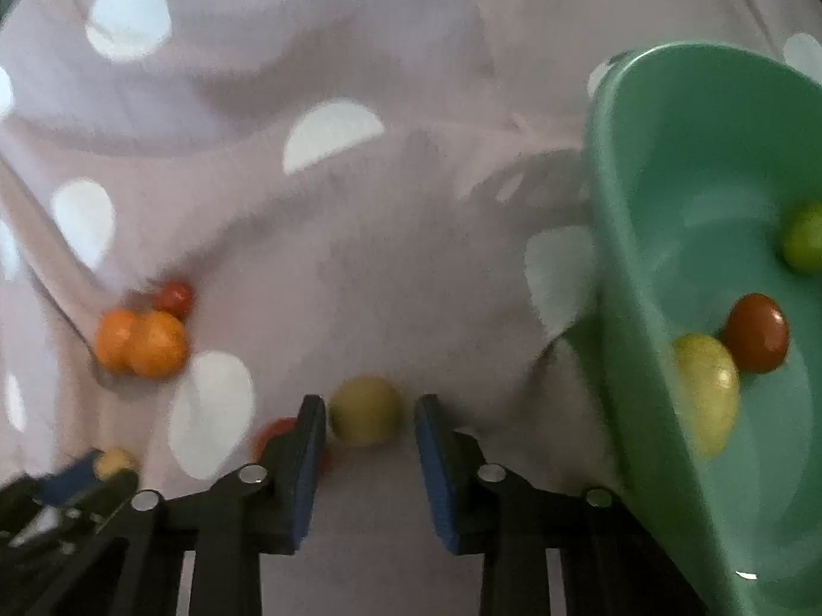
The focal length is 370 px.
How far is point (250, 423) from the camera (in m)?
0.158
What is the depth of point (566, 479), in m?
0.072
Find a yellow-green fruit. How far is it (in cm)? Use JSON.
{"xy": [366, 410], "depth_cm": 11.2}
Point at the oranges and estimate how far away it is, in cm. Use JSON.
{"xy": [143, 342], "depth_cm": 18.3}
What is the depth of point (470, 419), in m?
0.100
